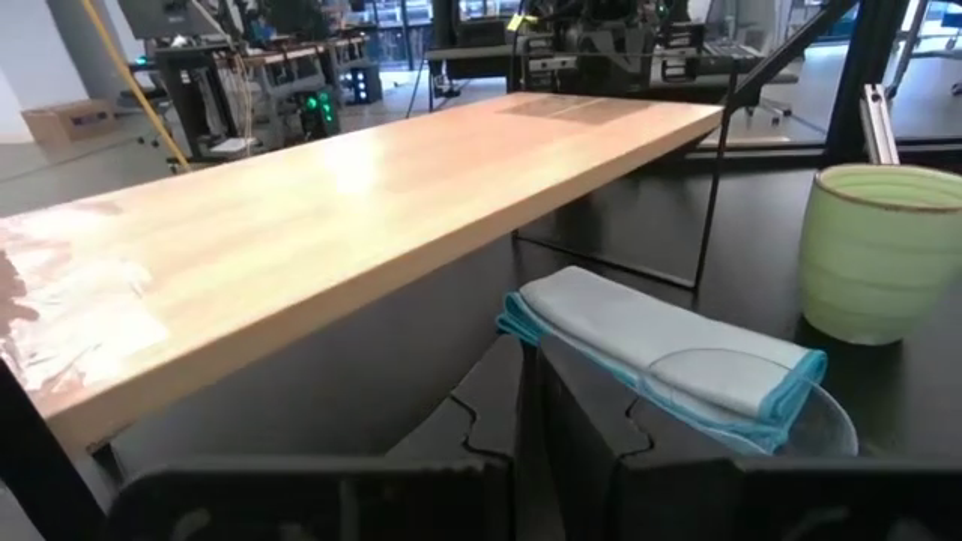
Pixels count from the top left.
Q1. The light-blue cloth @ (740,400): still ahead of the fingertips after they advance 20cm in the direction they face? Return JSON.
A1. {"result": false}

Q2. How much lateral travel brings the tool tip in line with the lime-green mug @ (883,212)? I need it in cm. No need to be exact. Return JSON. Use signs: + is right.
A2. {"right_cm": 22}

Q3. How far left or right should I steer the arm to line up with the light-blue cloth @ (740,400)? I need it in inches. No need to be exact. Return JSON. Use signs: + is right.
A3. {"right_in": 5}

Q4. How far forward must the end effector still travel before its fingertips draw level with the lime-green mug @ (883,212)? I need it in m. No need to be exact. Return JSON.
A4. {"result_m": 0.18}

